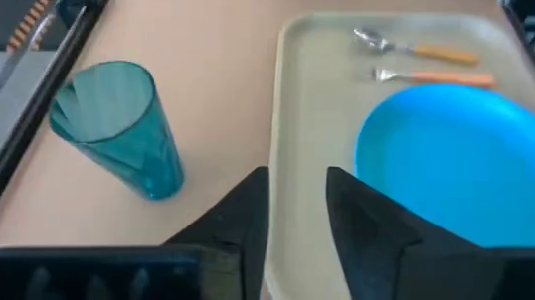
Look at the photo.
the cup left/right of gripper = Left
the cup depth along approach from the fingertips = 21 cm
